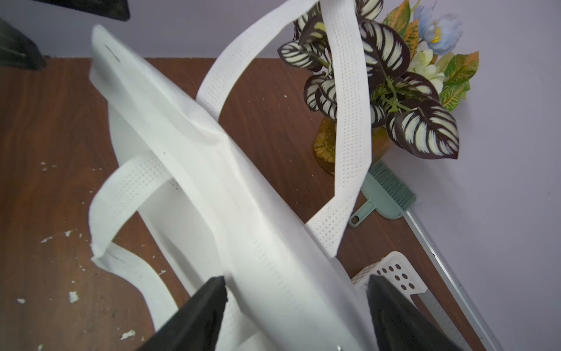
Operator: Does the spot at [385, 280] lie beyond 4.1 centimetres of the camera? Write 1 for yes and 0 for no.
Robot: 1
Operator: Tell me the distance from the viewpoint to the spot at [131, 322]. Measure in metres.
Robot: 0.254 metres
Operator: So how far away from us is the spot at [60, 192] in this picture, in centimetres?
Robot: 30.6 centimetres
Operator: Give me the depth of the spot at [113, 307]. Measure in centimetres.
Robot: 25.7 centimetres
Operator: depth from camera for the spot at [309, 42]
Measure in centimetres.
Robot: 25.1 centimetres
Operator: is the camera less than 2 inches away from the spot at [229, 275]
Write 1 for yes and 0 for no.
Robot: 0
